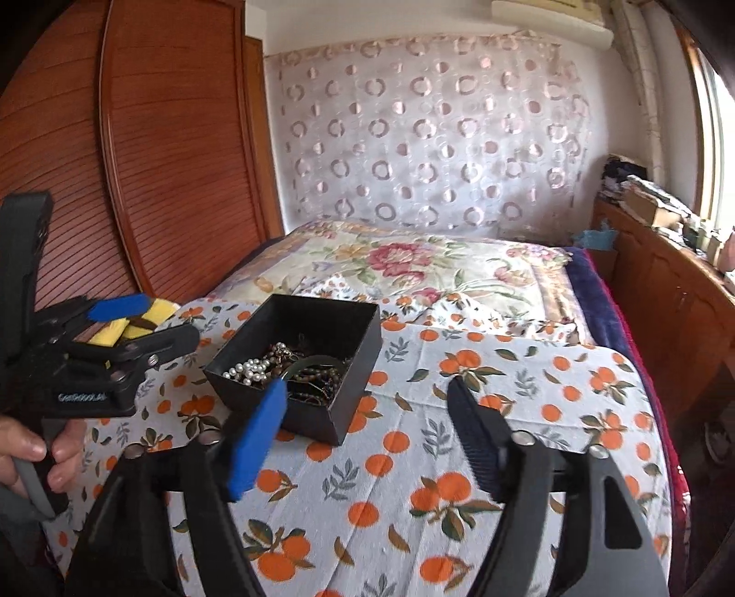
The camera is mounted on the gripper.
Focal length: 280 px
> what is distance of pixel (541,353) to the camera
10.4 in
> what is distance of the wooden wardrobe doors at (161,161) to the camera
26.9 in
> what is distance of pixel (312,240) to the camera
50.2 in
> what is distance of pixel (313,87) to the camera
63.2 in
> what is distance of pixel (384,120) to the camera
64.9 in
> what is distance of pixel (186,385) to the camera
10.8 in
